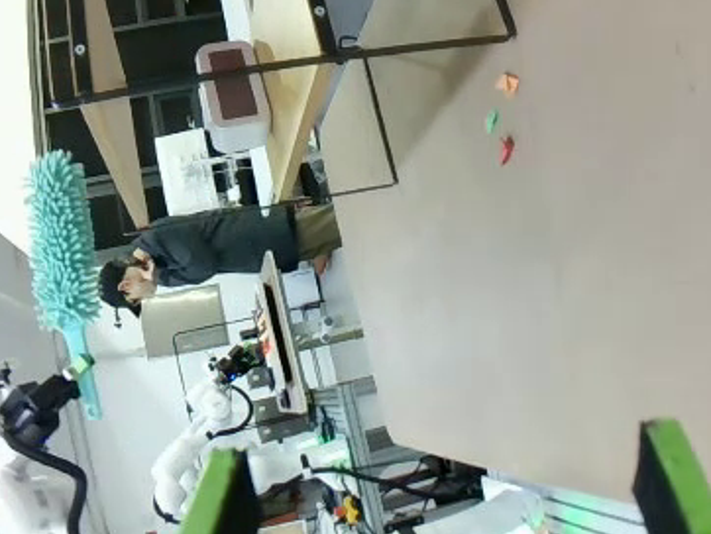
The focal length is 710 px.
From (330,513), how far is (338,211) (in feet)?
5.889

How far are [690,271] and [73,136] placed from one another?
5.664 meters

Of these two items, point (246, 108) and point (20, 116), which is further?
point (20, 116)

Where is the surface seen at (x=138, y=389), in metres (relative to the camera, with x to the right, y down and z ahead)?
(-1.725, 0.982, 5.384)

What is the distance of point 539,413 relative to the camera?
63.4 cm

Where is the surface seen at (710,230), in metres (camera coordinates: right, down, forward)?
(0.200, -0.020, 0.365)

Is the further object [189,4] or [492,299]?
[189,4]

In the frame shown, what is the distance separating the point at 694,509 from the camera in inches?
3.86

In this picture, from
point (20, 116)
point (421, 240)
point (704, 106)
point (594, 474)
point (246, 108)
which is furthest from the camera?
point (20, 116)

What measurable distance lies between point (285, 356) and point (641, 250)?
211.2cm

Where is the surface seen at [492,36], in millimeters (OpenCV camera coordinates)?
(110, -185, 539)

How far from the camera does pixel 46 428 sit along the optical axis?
1021 mm

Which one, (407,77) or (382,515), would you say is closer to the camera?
(407,77)

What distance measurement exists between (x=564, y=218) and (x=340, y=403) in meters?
2.157

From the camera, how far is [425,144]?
0.782 metres

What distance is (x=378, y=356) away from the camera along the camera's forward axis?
1.210 metres

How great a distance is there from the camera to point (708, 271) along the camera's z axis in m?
0.373

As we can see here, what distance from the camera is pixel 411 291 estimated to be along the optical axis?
952 mm

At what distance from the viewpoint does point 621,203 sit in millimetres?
446

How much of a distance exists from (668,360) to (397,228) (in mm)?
566

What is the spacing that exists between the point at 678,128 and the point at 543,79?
15.7cm

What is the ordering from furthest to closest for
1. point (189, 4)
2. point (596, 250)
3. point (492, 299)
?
point (189, 4) → point (492, 299) → point (596, 250)

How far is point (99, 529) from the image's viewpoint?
5020mm
